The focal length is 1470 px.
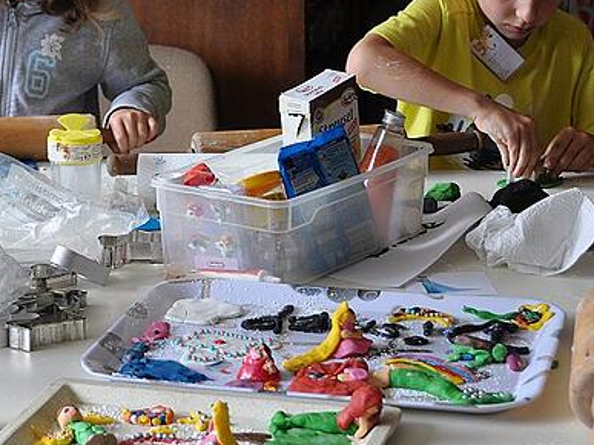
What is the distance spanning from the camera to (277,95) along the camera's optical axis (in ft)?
9.70

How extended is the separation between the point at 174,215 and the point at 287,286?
16 centimetres

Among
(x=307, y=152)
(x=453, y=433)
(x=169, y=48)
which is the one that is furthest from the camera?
(x=169, y=48)

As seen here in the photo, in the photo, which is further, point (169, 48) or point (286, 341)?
point (169, 48)

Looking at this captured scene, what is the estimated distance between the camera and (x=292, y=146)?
5.36 feet

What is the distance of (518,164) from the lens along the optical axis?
197 centimetres

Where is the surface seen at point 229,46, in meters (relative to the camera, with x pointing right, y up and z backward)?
(-0.14, 0.36, -2.97)

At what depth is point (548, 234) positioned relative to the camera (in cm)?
173

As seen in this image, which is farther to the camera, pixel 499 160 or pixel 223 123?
pixel 223 123

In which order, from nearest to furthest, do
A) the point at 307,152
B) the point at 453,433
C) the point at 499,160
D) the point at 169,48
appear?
the point at 453,433
the point at 307,152
the point at 499,160
the point at 169,48

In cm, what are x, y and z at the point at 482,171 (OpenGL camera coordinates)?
(26, 7, -211)

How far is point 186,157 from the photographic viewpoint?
2.07 metres

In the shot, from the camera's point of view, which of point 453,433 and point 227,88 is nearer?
point 453,433

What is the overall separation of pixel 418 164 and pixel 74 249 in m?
0.42

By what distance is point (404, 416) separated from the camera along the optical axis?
1309 mm

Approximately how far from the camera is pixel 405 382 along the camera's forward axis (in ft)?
4.47

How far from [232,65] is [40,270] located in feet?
4.67

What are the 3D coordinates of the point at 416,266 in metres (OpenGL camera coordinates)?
(0.14, -0.05, -1.69)

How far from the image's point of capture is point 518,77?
2360 mm

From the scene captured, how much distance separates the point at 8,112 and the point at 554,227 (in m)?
1.05

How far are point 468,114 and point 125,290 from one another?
0.64 metres

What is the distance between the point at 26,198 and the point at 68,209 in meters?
0.05

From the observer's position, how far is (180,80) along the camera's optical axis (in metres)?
2.73
